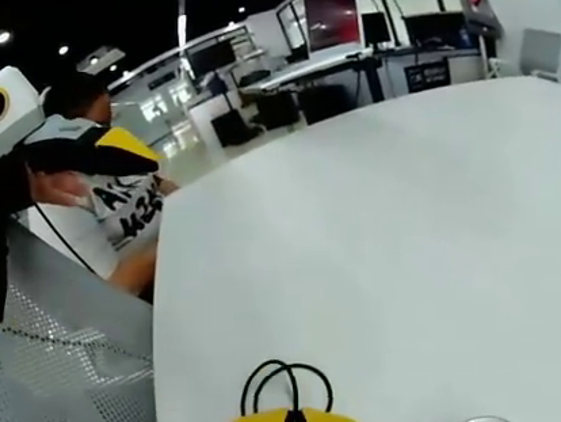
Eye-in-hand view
[INFO] further back: point (481,171) or point (126,187): Point (126,187)
[INFO] depth at point (103,196): 54.9 centimetres
[INFO] depth of point (178,324): 19.9 centimetres
[INFO] point (214,254) depth estimate: 26.5 centimetres
